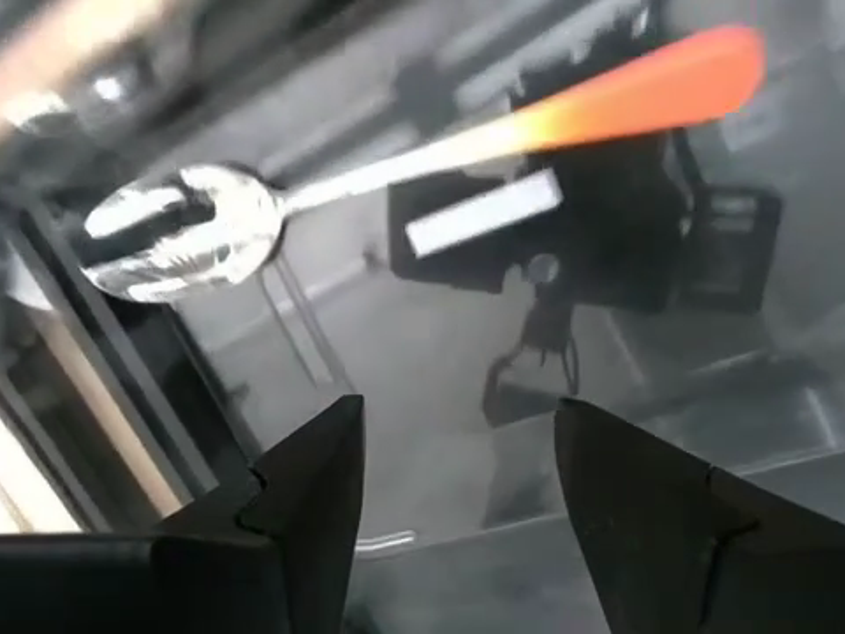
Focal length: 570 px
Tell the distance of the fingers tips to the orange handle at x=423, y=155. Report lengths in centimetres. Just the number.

7.3

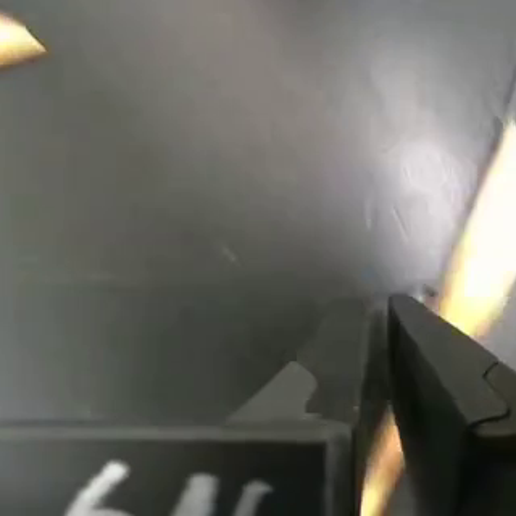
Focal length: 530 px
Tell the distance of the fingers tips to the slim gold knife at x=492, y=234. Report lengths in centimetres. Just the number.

4.0

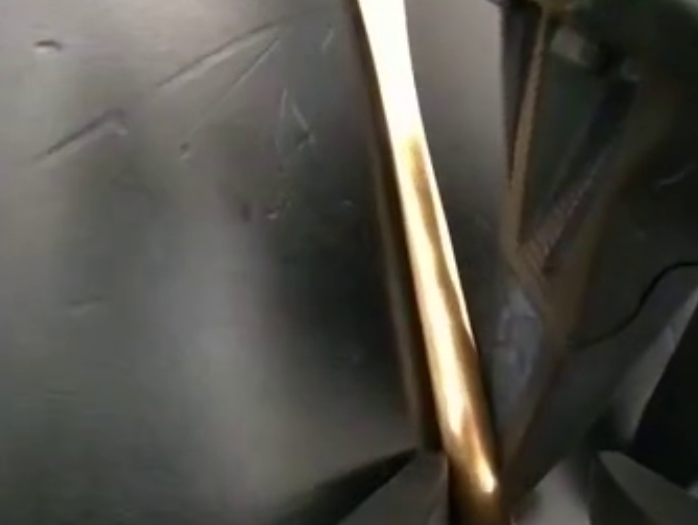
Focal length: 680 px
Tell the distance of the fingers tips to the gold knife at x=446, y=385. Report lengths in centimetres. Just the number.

1.9

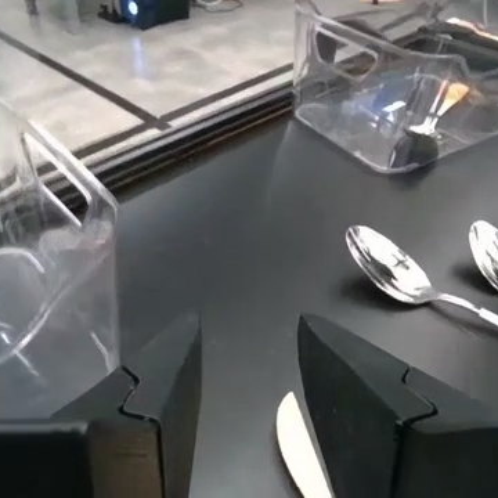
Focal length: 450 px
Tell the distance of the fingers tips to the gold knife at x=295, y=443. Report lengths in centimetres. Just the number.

12.7

